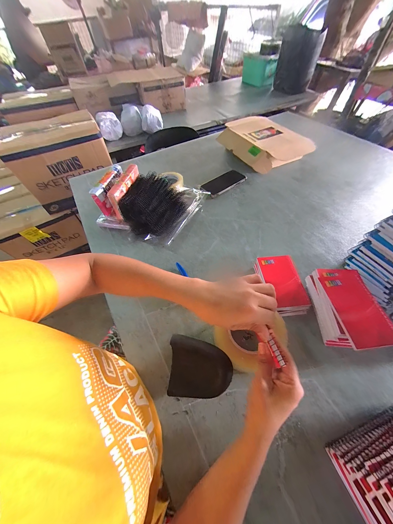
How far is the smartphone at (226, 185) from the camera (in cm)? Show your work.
Edge pixels: (206, 191), (241, 173)
Actual size across the view ≈ 14.6 cm
Size in pixels = √((241 − 206)² + (191 − 173)²) = 39 px
Focal length ≈ 180 px
Distance from the camera = focal length × actual size / size in pixels = 180 × 14.6 / 39 = 67.4 cm
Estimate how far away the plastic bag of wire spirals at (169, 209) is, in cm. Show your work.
Edge pixels: (184, 186), (144, 240)
Actual size across the view ≈ 21.2 cm
Size in pixels = √((184 − 144)² + (240 − 186)²) = 67 px
Distance from the camera = focal length × actual size / size in pixels = 180 × 21.2 / 67 = 57.0 cm
